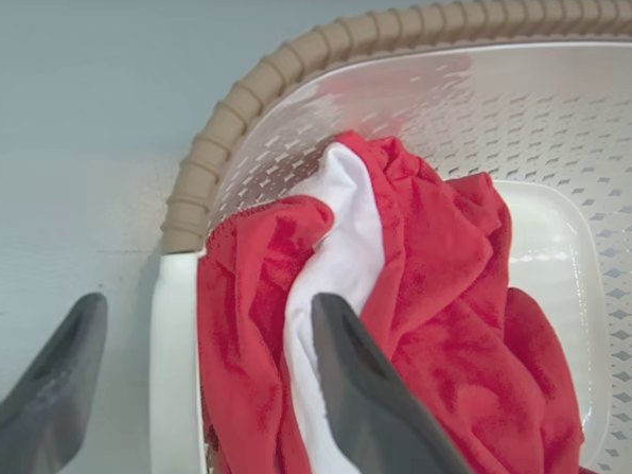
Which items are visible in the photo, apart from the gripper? A basket and red and white fabric
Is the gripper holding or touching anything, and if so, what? One finger is over the fabric and the other is outside the container, but it is unclear whether they are touching anything.
Can you tell if pixel 626,424 is more than 20 centimetres away from the camera? True or false? true
quick q: the spot at 450,313 under 9 centimetres from the cam? True or false? false
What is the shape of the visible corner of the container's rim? Rounded and curved
What's the z-distance of pixel 616,179 from the camera in cm? Spell it out. twenty-eight centimetres
